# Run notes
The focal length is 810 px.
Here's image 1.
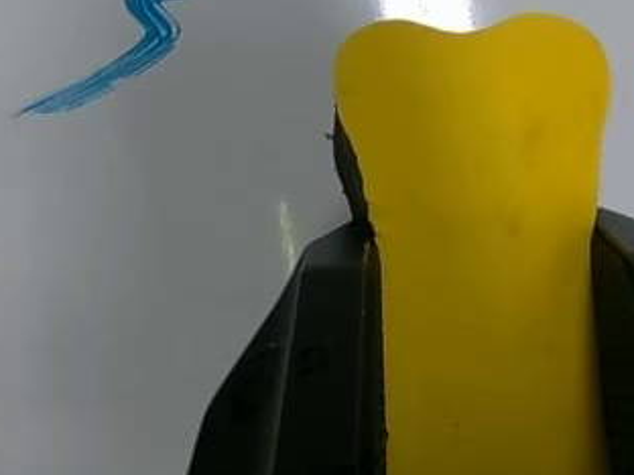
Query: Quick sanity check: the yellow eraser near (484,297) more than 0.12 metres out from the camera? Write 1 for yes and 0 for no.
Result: 0
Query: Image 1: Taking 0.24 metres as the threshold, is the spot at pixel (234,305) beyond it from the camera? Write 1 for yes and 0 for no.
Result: 0
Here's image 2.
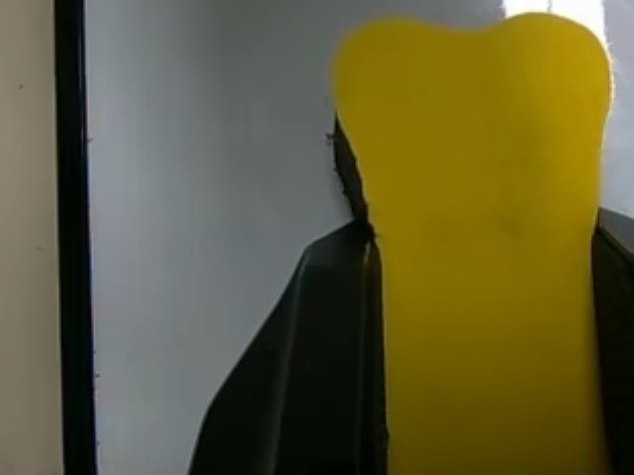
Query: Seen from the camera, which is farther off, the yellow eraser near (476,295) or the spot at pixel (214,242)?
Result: spot at pixel (214,242)
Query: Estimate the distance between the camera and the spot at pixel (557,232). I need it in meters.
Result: 0.084
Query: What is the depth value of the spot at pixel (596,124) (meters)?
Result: 0.086
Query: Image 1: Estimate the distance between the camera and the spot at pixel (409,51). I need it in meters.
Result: 0.090
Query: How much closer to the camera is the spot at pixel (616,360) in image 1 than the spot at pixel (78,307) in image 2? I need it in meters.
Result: 0.041
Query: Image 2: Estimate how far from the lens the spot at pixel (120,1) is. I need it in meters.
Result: 0.121
